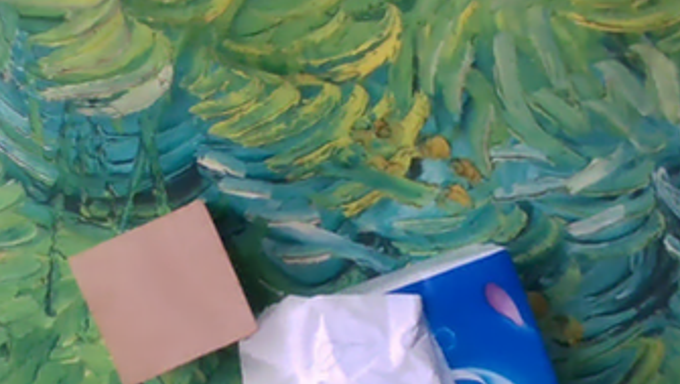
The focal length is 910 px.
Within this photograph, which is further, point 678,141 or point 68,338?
point 678,141

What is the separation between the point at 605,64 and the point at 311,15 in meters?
0.138

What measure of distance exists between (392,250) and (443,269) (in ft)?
0.121

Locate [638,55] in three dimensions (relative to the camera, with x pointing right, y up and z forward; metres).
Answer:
(0.136, 0.062, 0.451)

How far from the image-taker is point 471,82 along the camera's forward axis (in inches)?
17.17

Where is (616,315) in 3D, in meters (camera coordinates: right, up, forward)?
(0.128, -0.059, 0.449)

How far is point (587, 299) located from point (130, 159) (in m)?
0.223

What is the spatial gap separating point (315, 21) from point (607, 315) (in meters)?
0.194

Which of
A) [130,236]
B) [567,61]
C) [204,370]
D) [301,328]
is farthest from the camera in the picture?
[567,61]

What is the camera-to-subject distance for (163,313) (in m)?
0.361

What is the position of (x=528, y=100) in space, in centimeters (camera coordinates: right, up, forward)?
(8.6, 4.1, 44.0)

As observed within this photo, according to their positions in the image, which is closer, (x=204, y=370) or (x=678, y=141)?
(x=204, y=370)

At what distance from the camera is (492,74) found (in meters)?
0.438

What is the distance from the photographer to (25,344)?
40.4 cm

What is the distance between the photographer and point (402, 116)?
43.1 cm

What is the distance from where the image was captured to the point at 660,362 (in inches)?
17.83

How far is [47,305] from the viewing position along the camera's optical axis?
1.333ft

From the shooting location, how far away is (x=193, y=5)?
16.53 inches

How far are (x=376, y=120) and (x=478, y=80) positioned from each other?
50 millimetres

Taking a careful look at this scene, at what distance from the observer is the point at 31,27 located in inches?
16.16

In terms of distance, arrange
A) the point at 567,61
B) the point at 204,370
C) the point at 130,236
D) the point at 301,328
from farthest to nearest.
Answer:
the point at 567,61 > the point at 204,370 > the point at 301,328 > the point at 130,236

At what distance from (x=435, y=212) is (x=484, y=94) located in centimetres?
5.8

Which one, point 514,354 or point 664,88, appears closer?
point 514,354
